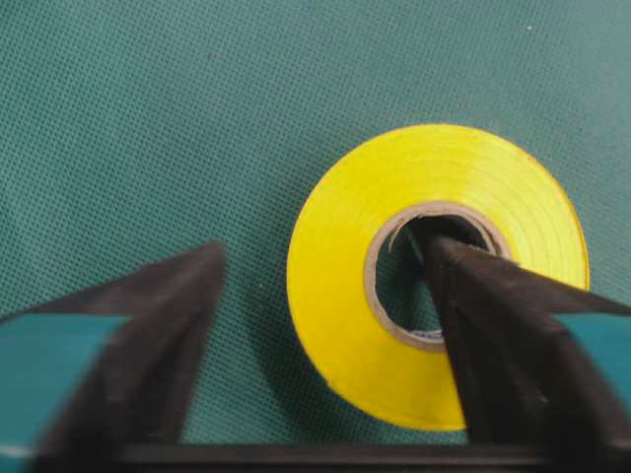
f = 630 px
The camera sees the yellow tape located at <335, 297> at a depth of 14.5 centimetres.
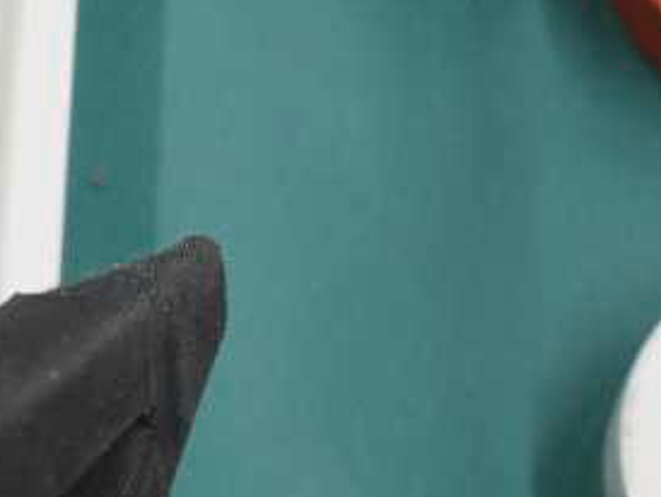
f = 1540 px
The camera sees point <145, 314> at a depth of 14.0 centimetres.
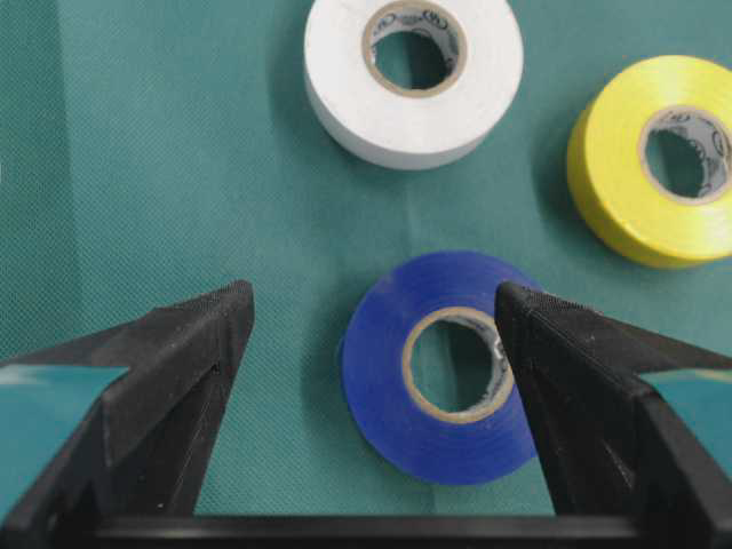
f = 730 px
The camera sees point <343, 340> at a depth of 23.4 centimetres.
